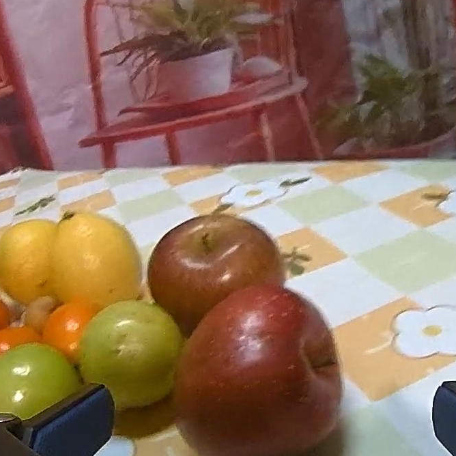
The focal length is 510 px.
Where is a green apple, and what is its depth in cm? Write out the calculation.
Pixel: (131, 343)
Edges: (116, 407), (141, 301)
Span in the image = √((141 − 116)² + (407 − 301)²) = 109 px
Actual span ≈ 4.6 cm
Distance = focal length × actual span / span in the image = 510 × 4.6 / 109 = 21.5 cm
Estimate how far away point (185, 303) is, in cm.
22.0
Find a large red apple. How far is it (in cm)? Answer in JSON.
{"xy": [256, 373], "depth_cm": 14.8}
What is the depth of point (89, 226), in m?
0.264
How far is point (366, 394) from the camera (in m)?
0.202
